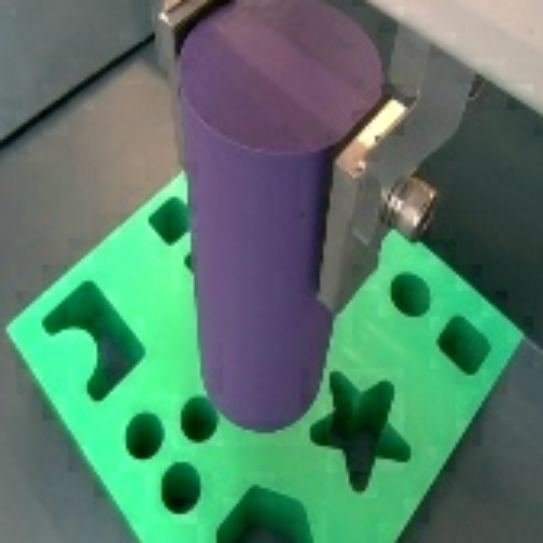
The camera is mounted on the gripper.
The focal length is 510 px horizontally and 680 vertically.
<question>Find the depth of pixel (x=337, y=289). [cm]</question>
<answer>13cm</answer>
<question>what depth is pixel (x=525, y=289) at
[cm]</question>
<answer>37cm</answer>
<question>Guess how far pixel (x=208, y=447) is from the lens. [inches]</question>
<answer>11in</answer>
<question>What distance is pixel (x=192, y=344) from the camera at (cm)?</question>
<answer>30cm</answer>
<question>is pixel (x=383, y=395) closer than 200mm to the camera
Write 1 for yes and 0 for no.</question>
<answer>0</answer>
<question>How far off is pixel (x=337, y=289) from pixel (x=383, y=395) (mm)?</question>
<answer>192mm</answer>
